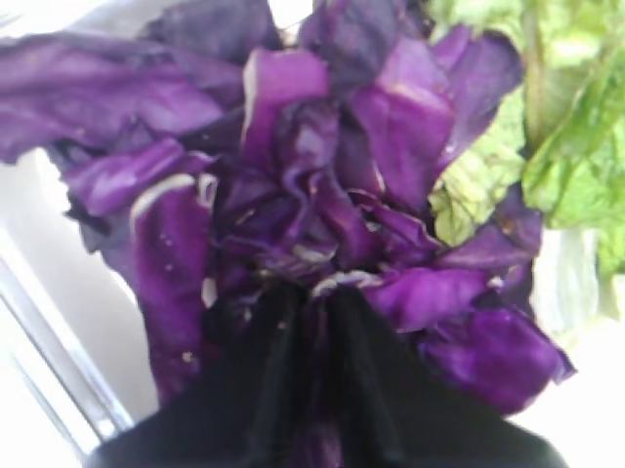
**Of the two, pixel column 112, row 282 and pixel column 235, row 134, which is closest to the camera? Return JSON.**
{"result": "pixel column 235, row 134"}

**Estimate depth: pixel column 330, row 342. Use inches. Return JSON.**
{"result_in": 4.0}

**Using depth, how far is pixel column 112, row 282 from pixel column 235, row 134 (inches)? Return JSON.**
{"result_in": 2.8}

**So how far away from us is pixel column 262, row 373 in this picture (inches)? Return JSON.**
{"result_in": 3.1}

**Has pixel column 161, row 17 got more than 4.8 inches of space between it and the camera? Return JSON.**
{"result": false}

